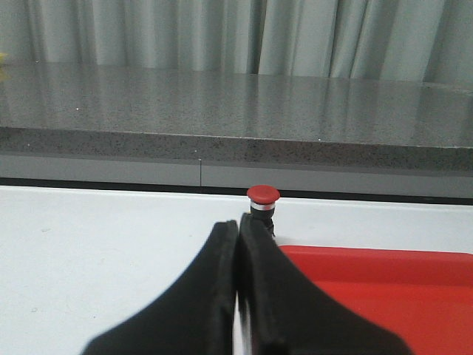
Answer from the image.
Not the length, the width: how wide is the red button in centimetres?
3.7cm
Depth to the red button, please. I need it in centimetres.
41.4cm
